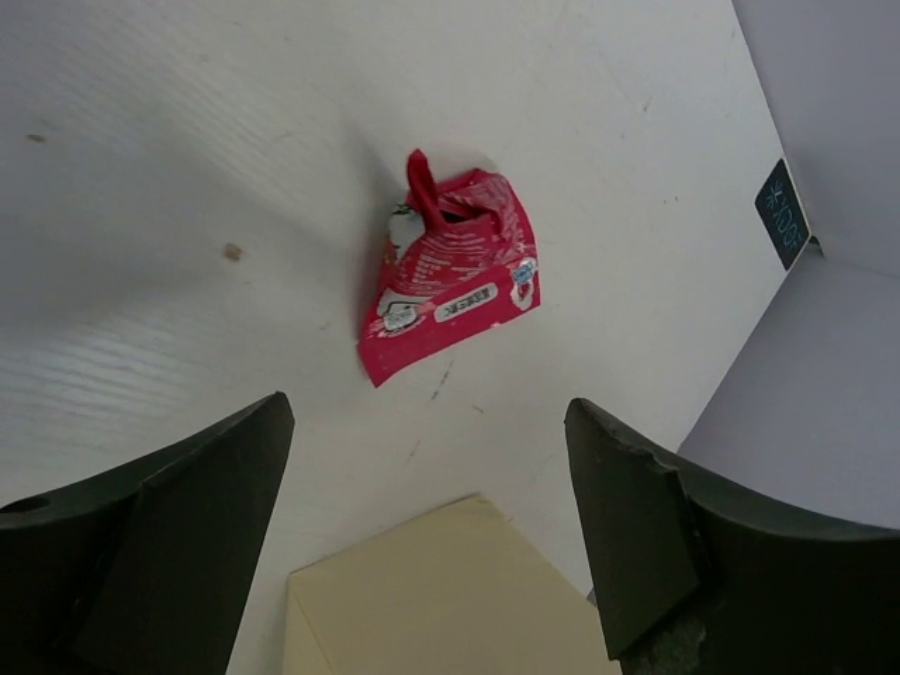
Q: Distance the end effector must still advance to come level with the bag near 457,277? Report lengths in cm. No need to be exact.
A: 6 cm
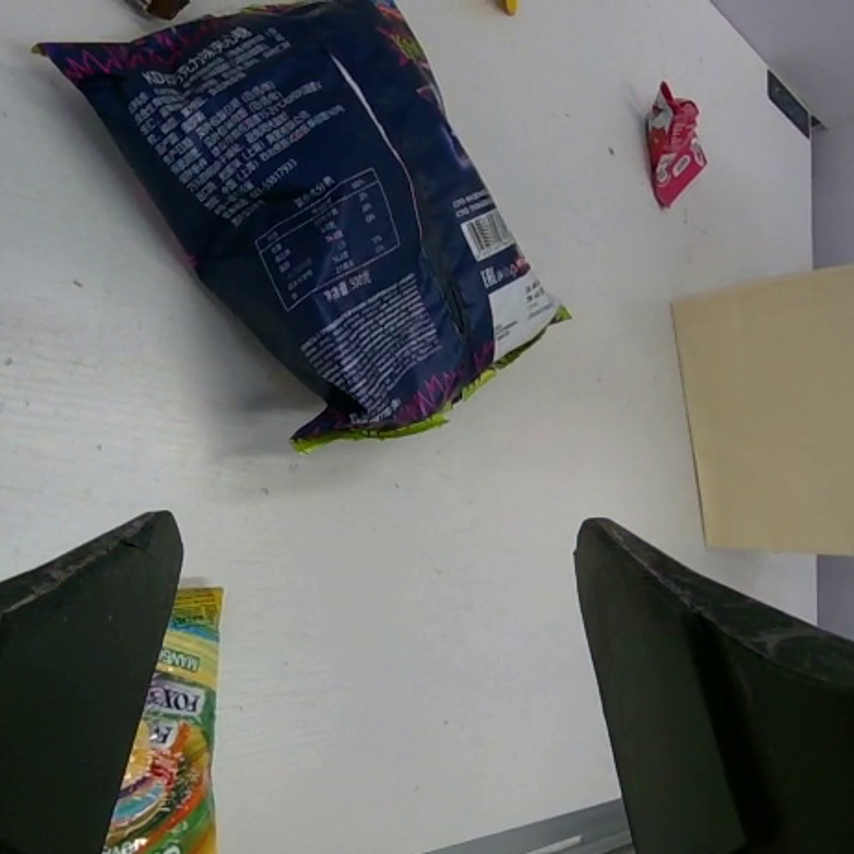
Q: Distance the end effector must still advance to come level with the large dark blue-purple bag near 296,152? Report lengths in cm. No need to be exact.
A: 19 cm
